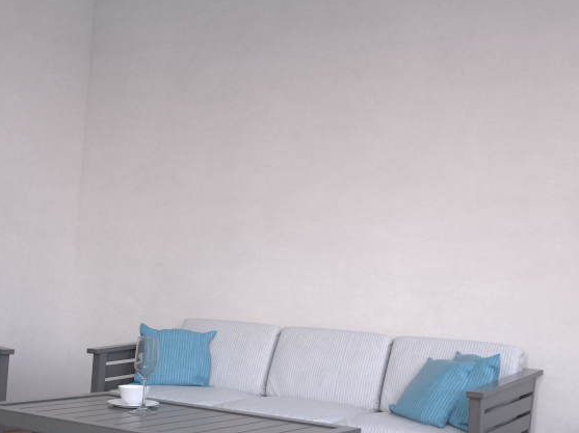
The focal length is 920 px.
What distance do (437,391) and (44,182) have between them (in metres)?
3.04

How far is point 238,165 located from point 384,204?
1.00 m

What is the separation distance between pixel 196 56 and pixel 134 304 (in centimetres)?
159

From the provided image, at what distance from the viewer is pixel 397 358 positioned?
4.53m

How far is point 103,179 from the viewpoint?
19.8 feet

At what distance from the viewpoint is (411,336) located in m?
4.57

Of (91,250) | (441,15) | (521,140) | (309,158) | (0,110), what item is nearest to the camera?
(521,140)

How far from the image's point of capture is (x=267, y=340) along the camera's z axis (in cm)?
497

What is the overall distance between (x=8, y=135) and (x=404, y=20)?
97.5 inches

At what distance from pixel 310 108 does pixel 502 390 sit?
2073 mm

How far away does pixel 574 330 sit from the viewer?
4318 mm

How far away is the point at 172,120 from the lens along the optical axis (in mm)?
5764

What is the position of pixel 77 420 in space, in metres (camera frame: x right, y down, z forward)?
(-0.73, 0.70, 3.20)

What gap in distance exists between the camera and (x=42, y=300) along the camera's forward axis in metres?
5.85

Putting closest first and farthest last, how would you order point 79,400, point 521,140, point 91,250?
point 79,400 < point 521,140 < point 91,250

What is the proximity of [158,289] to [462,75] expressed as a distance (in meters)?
2.27

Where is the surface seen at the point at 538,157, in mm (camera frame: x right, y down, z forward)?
(1223, -290, 4491)

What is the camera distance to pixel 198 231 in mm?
5570

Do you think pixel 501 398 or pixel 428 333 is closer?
pixel 501 398

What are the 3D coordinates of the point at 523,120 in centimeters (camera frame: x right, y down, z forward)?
(116, -47, 455)

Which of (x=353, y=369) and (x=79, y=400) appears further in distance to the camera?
(x=353, y=369)

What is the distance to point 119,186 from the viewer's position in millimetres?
5948

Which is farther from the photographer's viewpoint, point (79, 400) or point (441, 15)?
point (441, 15)
